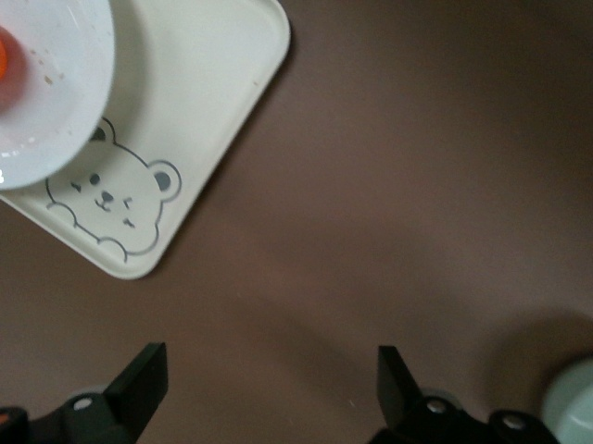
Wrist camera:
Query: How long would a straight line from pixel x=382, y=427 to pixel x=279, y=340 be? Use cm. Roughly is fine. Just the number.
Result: 12
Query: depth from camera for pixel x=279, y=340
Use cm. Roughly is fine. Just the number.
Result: 32
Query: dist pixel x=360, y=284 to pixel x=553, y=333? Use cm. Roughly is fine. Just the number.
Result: 17
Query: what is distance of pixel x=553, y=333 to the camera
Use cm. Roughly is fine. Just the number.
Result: 30
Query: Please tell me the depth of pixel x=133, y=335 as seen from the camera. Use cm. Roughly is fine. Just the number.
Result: 34
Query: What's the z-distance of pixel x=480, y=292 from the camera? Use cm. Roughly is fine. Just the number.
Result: 30
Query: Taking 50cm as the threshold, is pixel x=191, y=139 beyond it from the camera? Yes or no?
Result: No
